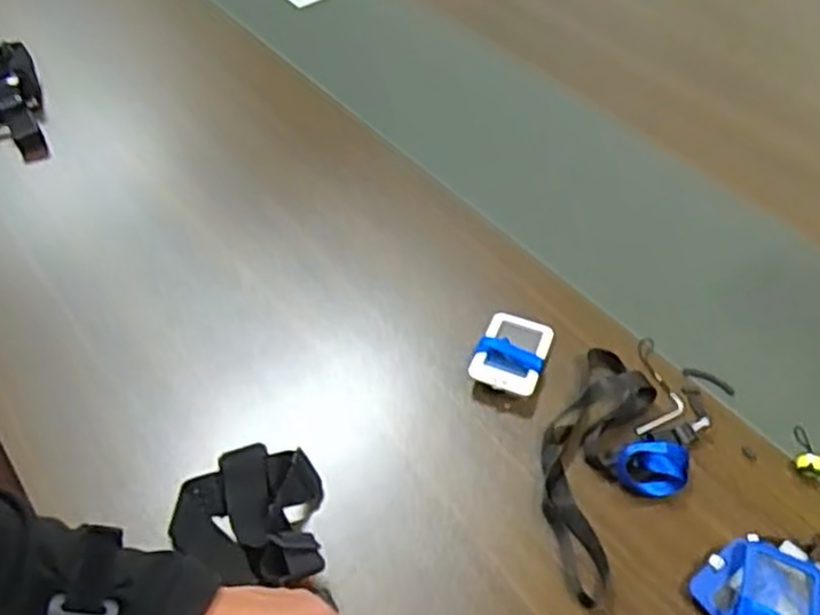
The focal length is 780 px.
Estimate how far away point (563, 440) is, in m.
0.73
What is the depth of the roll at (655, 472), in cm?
73.9
